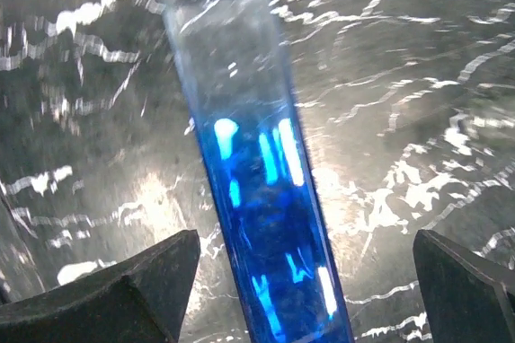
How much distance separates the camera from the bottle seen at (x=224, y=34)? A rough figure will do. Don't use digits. twenty-seven centimetres
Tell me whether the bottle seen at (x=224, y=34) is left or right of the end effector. left
